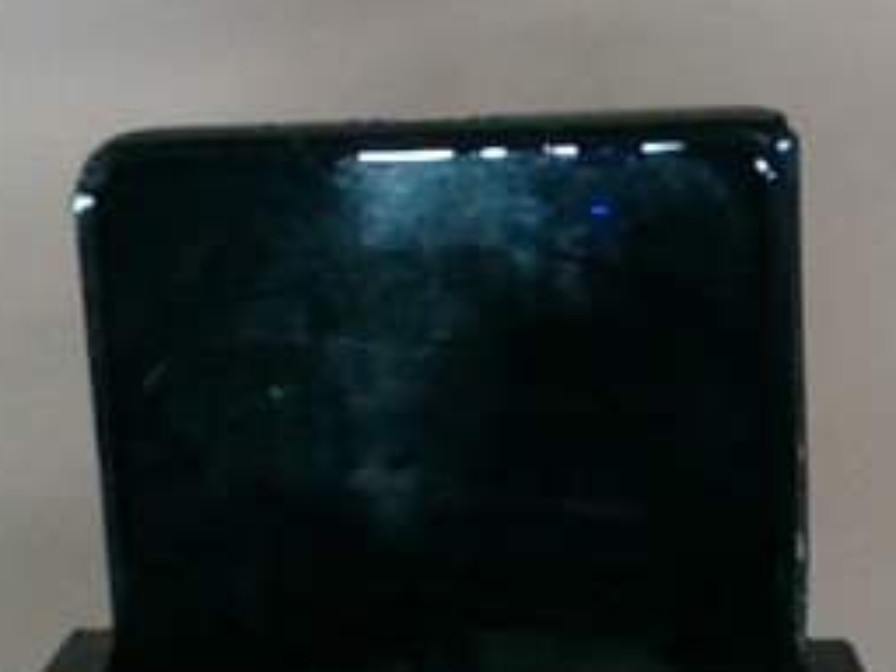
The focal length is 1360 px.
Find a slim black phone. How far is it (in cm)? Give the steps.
Position in the image: (446, 390)
Opposite edges: (114, 568), (804, 552)
Size in the image = sqrt((804 - 114)**2 + (568 - 552)**2) = 690 px
Real size ~ 7.0 cm
Distance from the camera = focal length * real size / size in the image = 1360 * 7.0 / 690 = 13.8 cm
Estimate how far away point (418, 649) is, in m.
0.135
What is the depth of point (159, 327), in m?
0.134
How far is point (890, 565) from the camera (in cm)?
39.5
